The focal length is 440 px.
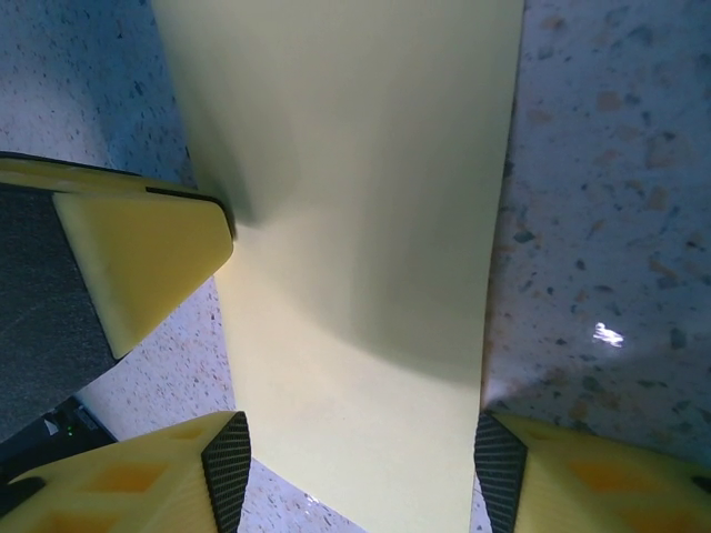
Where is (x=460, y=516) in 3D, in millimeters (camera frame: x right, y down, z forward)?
(26, 61, 108)

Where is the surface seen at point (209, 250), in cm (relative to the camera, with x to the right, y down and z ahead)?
(-3.7, -0.5, 11.0)

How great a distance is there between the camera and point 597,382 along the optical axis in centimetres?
7.3

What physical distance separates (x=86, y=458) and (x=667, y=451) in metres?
0.093

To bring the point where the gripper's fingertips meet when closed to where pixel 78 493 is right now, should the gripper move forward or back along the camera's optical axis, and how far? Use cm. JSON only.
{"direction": "back", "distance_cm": 3.3}

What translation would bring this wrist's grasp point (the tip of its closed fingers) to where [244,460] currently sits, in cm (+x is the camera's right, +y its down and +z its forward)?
(-2.5, 0.5, -0.2)

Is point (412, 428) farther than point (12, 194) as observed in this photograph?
Yes

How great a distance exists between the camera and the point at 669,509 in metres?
0.056

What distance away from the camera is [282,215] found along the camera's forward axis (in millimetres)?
112

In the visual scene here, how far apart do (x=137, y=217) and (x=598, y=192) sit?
0.087 metres

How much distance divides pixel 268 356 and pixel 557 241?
0.331 ft

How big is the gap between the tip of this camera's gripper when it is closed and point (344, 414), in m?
0.033

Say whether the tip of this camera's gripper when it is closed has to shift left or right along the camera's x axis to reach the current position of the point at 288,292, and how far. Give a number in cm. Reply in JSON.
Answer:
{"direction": "left", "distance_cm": 2.1}

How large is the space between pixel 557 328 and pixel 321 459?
98 millimetres

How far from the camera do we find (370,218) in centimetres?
9.3

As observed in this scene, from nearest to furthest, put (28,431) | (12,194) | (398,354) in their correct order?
(12,194) → (398,354) → (28,431)

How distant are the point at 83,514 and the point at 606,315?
81 mm

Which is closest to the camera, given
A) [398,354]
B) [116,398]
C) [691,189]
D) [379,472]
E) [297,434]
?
[691,189]

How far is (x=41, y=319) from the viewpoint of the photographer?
0.274 feet

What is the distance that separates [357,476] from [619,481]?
0.086m

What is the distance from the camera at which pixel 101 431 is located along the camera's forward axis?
0.378 metres

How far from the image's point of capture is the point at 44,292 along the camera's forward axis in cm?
8.2

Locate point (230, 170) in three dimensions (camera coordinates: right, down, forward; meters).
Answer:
(-0.035, -0.028, 0.121)

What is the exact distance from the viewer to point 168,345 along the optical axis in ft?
0.659

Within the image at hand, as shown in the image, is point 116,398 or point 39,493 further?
point 116,398

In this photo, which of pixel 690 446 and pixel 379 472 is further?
pixel 379 472

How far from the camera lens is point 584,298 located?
7.0cm
